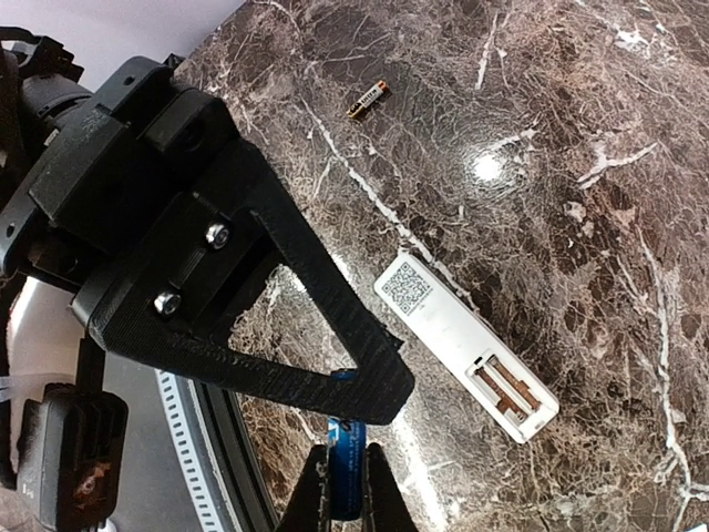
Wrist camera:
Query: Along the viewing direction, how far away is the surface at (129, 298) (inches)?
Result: It's about 3.2 inches away.
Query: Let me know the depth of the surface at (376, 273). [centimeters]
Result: It's about 28.9 centimeters away.
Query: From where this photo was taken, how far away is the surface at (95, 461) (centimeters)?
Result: Around 9.7 centimeters.
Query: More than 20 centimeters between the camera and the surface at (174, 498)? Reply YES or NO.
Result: YES
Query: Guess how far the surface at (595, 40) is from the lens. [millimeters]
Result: Its depth is about 218 millimeters.
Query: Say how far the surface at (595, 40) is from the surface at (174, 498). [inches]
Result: Estimated: 24.9 inches.
